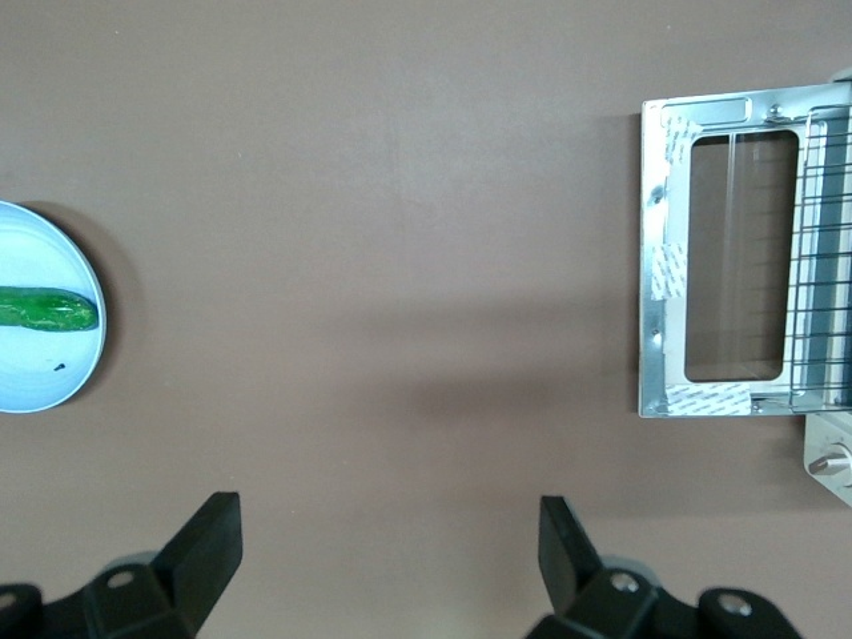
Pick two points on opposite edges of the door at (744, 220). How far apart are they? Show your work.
Physical size: about 28.9 cm
Edge pixels: (744, 92), (744, 416)
Size in the image = 416 - 92 = 324 px
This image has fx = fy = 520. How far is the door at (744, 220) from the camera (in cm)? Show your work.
Distance = focal length * physical size / size in the image = 520 * 28.9 / 324 = 46.4 cm
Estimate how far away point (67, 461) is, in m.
0.589
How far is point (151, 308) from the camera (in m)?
0.545
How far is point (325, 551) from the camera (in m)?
0.588
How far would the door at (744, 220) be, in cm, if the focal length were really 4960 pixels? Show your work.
Distance = focal length * physical size / size in the image = 4960 * 28.9 / 324 = 442.4 cm
